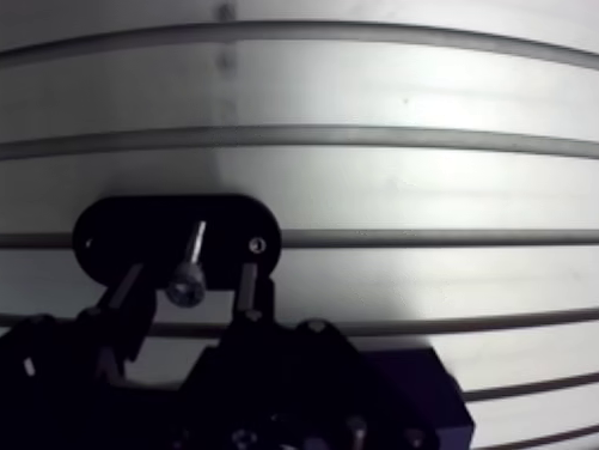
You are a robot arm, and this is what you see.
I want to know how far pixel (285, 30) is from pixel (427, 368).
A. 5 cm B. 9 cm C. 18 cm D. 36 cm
C. 18 cm

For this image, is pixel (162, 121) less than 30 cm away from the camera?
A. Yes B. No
A. Yes

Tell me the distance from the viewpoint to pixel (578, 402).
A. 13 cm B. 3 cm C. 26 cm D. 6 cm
C. 26 cm

